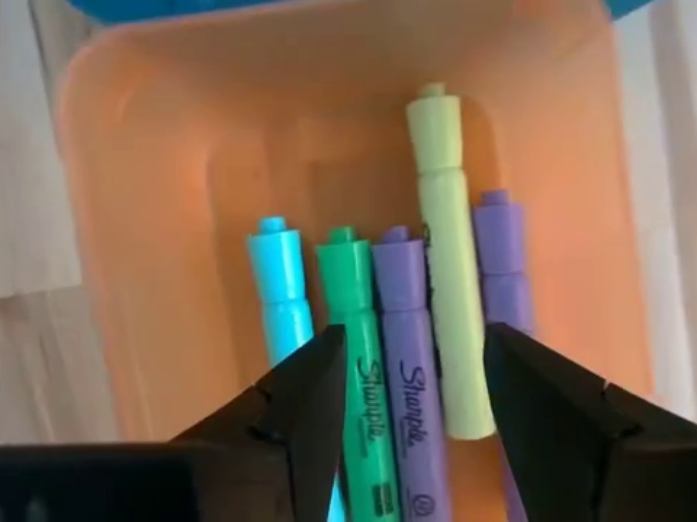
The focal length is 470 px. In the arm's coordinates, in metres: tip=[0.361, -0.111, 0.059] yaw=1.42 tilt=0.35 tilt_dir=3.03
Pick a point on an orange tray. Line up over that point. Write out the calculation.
Orange tray: at (122, 218)
Spot straight below the gripper: (410, 311)
Offset right in the image ≈ -0.107 m
Offset up in the image ≈ 0.032 m
Image right, in the arm's axes = (cos(yaw), sin(yaw)) = (cos(1.42), sin(1.42)) = (0.150, 0.989)
Image up, in the arm's axes = (-sin(yaw), cos(yaw)) = (-0.989, 0.150)
Move = offset right × image right + offset up × image up = -0.107 × (0.150, 0.989) + 0.032 × (-0.989, 0.150) = (-0.048, -0.101) m
Goal = tip + move = (0.361, -0.111) + (-0.048, -0.101) = (0.313, -0.212) m
Length of the move = √((-0.048)² + (-0.101)²) = 0.112 m
Lined up already (within 0.02 m)? 0.112 ≥ 0.02, so no
